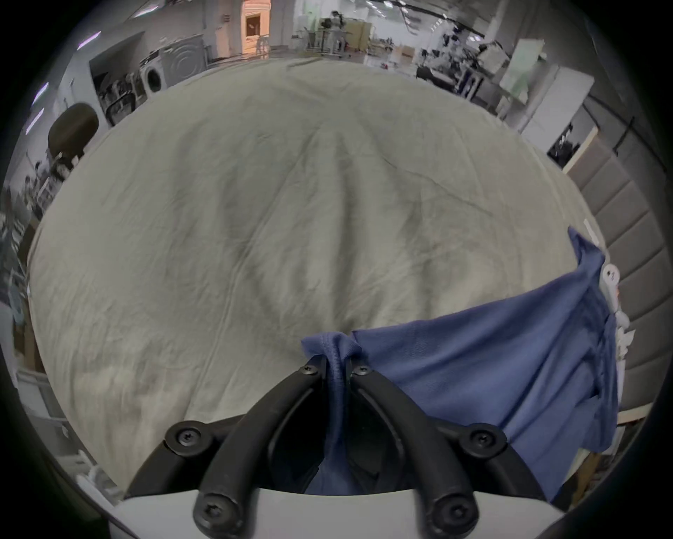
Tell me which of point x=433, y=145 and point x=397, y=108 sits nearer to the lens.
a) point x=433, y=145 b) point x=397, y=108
a)
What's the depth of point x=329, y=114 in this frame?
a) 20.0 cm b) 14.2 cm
a)
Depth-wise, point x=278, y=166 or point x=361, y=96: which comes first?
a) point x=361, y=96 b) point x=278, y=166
b)
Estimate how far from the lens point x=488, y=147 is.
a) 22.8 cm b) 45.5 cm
a)
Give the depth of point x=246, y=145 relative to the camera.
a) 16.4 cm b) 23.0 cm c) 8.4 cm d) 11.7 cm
a)
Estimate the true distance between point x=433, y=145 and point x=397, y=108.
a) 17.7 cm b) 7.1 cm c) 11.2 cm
c)
